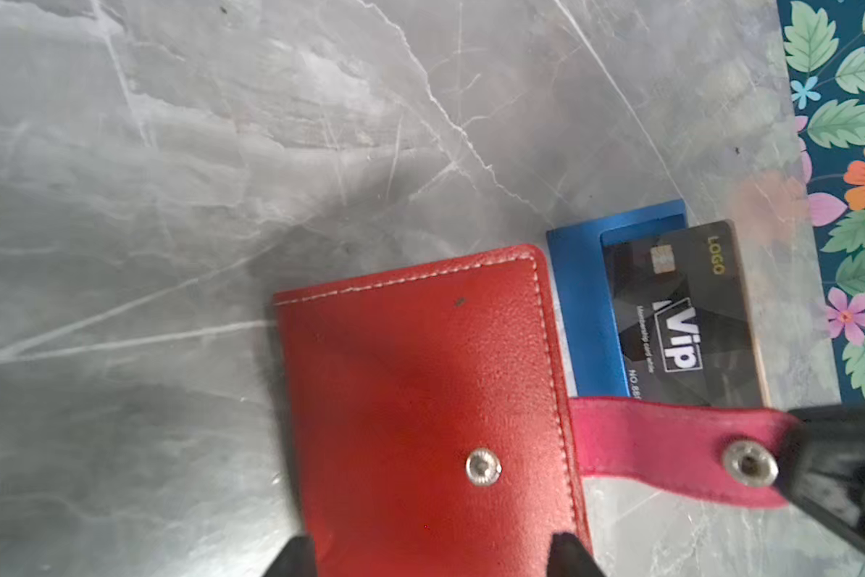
Gripper fixed: must the dark credit card move left to align with it?
yep
Is the bare red cover at pixel (x=423, y=354) at a distance of at most 3.1 in from the gripper's fingertips, in a straight line?
yep
The dark credit card is fixed. To meet it, should the bare red cover at pixel (x=423, y=354) go farther from the camera or closer to the camera? Reply with one of those two words.
farther
